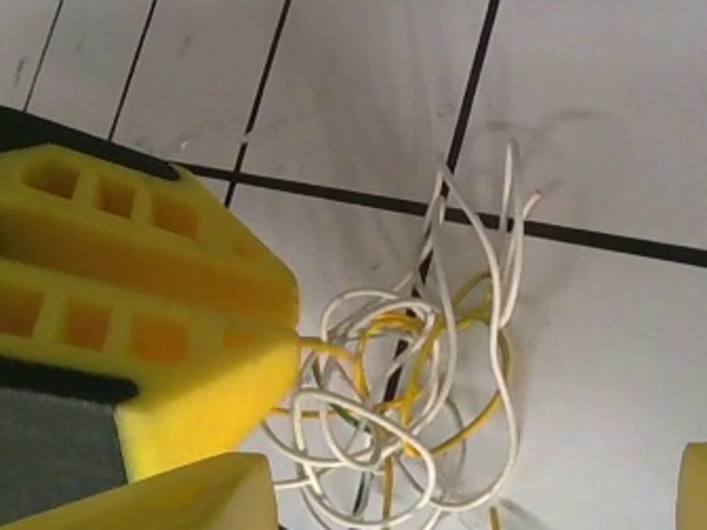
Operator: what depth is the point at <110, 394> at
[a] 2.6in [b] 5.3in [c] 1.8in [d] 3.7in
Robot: b
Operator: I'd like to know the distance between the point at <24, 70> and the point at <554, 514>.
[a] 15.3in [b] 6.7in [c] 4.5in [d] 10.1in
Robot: a
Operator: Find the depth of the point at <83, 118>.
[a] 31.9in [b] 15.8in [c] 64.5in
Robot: b
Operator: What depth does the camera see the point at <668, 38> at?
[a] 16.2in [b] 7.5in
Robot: b
